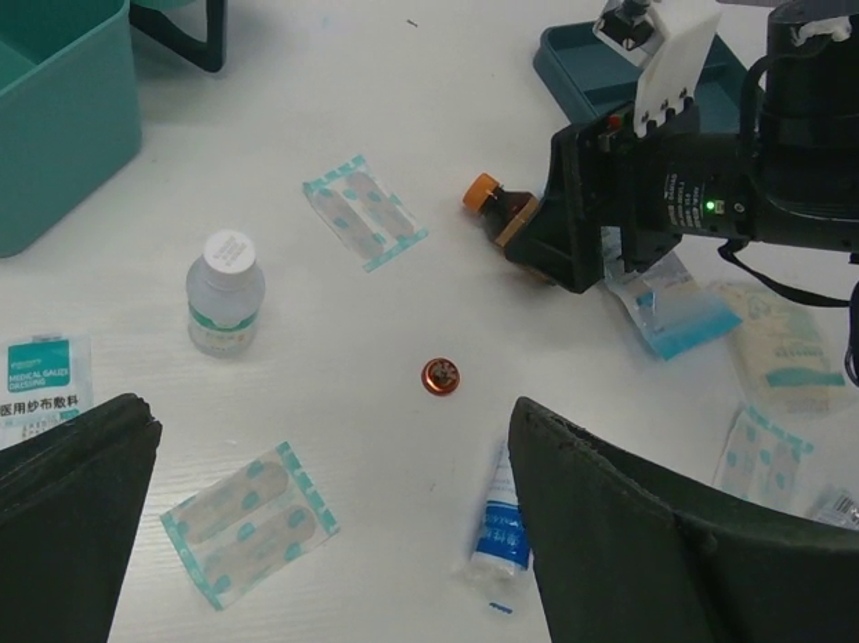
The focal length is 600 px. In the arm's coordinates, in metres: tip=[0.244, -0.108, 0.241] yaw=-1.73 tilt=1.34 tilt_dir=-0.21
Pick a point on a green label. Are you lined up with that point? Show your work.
Green label: at (36, 362)
Going straight down, the gripper lands at: (268, 531)
Offset right in the image ≈ -0.150 m
Offset up in the image ≈ 0.095 m
Image right, in the arm's axes = (cos(yaw), sin(yaw)) = (cos(-1.73), sin(-1.73)) = (-0.159, -0.987)
Image up, in the arm's axes = (-sin(yaw), cos(yaw)) = (0.987, -0.159)
Move = offset right × image right + offset up × image up = -0.150 × (-0.159, -0.987) + 0.095 × (0.987, -0.159) = (0.118, 0.133) m
New position = tip + move = (0.244, -0.108) + (0.118, 0.133) = (0.362, 0.025) m
Length of the move = √(0.118² + 0.133²) = 0.178 m
Lined up (within 0.02 m)? 0.178 ≥ 0.02, so no
